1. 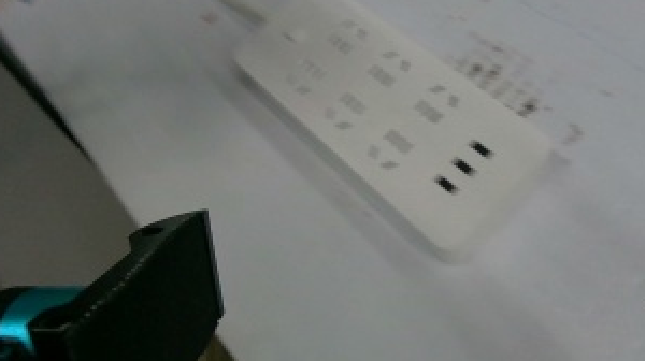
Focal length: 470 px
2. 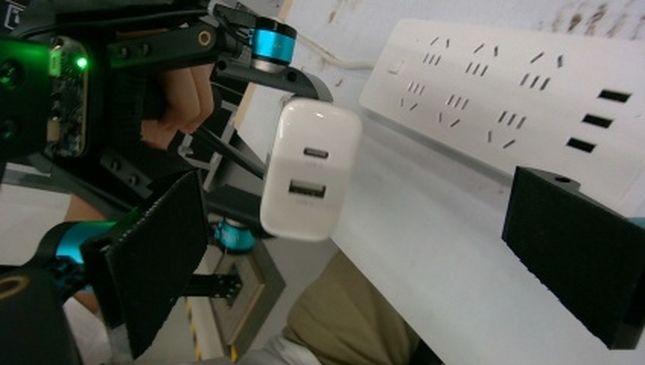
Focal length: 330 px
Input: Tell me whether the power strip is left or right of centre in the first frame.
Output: Right.
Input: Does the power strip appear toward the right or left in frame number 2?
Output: Right.
